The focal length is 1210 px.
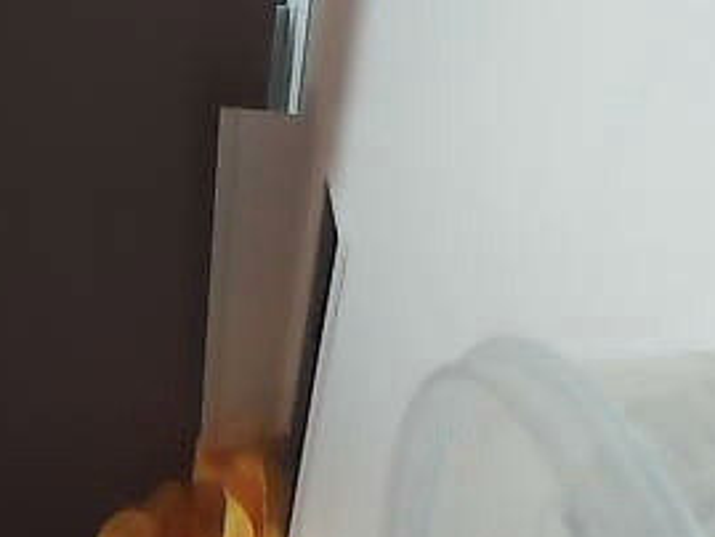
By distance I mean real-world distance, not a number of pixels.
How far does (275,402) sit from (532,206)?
0.601 meters

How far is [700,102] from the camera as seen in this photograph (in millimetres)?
248

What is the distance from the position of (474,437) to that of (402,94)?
0.337 m

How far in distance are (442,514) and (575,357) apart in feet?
0.476

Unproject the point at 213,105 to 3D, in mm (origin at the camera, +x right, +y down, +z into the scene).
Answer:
(-85, -98, 735)

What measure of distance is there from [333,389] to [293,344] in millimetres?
170

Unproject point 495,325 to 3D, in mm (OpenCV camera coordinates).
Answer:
(46, 19, 406)

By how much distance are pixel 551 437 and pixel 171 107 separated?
2.023 feet

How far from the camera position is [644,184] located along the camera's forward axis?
0.917ft

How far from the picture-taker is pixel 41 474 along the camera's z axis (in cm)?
101.8

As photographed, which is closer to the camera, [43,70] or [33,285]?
[43,70]

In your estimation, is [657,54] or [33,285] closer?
[657,54]

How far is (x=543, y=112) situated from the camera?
0.343 m

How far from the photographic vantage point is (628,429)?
13.1 centimetres

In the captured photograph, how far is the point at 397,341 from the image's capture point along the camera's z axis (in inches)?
21.78

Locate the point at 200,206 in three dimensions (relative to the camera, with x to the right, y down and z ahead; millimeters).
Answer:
(-100, -41, 803)

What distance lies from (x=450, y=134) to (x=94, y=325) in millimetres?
495

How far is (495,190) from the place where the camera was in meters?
0.394

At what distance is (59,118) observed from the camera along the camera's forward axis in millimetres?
723

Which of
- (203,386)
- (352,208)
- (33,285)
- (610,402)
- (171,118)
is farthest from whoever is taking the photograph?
(203,386)

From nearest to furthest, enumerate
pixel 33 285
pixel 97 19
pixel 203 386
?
pixel 97 19, pixel 33 285, pixel 203 386

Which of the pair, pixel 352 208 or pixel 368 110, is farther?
pixel 352 208

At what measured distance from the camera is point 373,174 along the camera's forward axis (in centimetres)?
57.7
